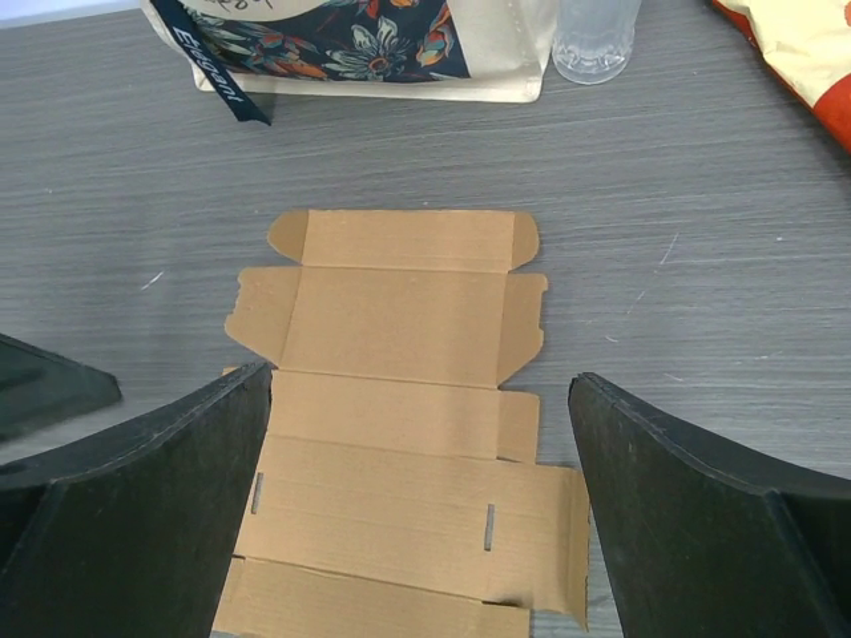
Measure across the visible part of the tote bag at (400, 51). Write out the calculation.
Actual size ≈ 28.9 cm
Opposite edges: (182, 51), (549, 51)
Size in pixels = 549 - 182 = 367 px
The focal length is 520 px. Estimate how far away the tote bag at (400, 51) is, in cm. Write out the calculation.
Distance = focal length · actual size / size in pixels = 520 · 28.9 / 367 = 40.9 cm
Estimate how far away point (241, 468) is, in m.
0.129
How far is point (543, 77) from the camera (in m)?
0.440
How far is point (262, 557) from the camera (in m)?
0.374
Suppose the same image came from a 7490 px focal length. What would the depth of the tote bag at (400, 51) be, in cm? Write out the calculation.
Distance = focal length · actual size / size in pixels = 7490 · 28.9 / 367 = 589.8 cm
